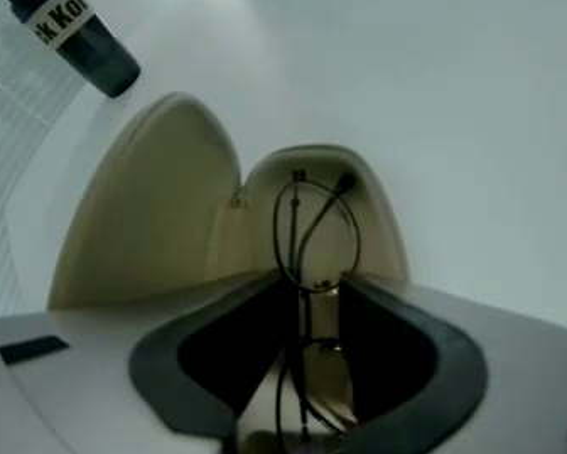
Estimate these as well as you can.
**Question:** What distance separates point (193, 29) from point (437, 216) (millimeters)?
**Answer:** around 393 mm

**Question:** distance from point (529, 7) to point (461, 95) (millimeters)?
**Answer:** around 148 mm

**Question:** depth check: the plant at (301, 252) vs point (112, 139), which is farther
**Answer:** No plant in view, so I can't say.

